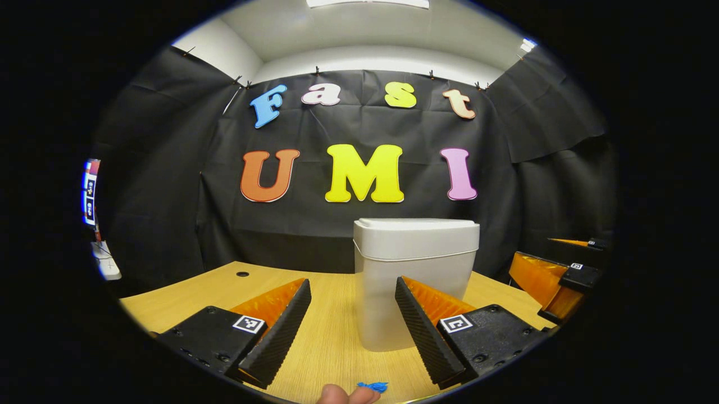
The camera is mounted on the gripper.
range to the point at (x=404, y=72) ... 81 centimetres
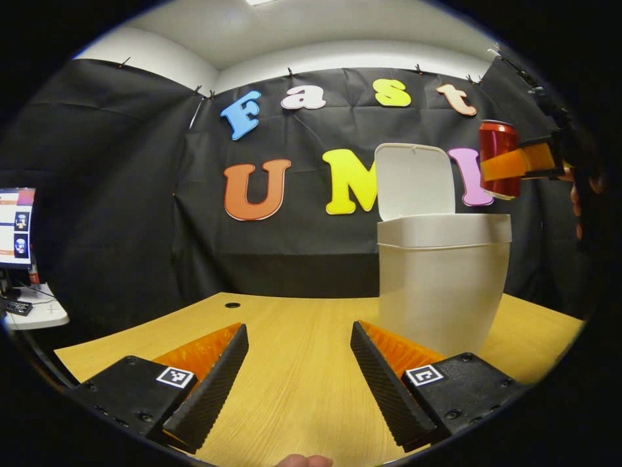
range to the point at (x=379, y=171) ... 39 centimetres
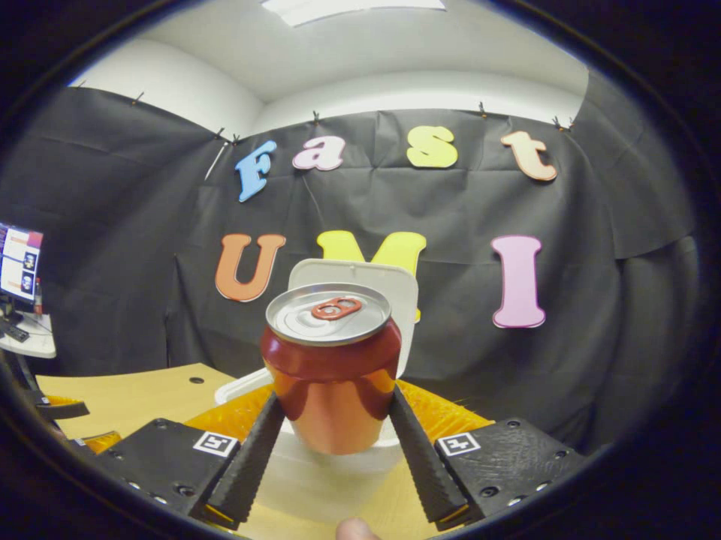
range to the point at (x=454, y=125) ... 77 centimetres
